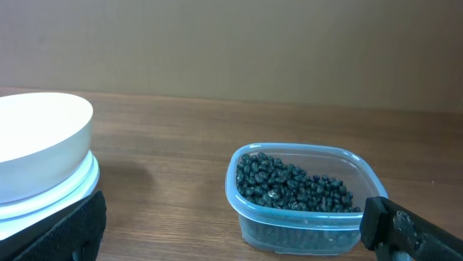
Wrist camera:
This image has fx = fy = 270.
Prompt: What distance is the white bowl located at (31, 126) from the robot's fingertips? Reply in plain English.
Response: The distance from the fingertips to the white bowl located at (31, 126) is 39.2 centimetres.

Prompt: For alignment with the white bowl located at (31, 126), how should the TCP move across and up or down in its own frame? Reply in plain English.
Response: The in-plane displacement from the gripper axis to the white bowl located at (31, 126) amounts to 28.3 centimetres to the left and 10.3 centimetres down.

